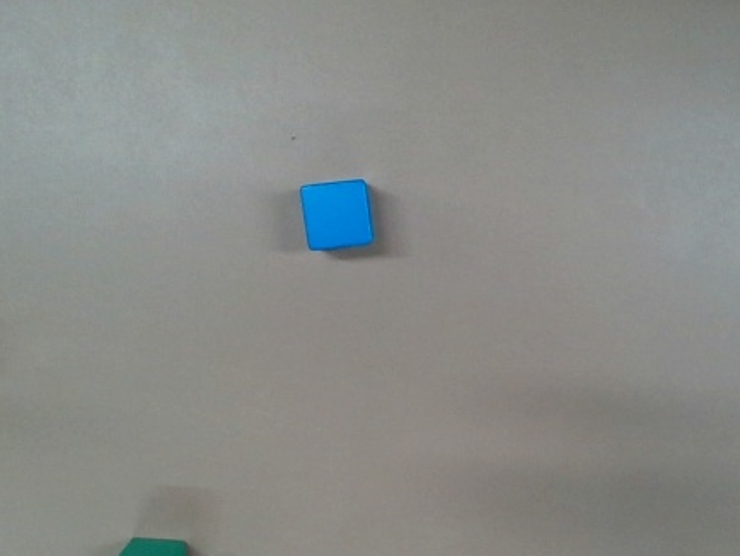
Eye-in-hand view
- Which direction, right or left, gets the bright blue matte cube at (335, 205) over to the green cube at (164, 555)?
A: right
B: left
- B
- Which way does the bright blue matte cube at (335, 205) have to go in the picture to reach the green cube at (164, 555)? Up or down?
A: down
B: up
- A
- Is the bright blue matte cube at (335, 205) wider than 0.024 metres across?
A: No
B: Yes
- B
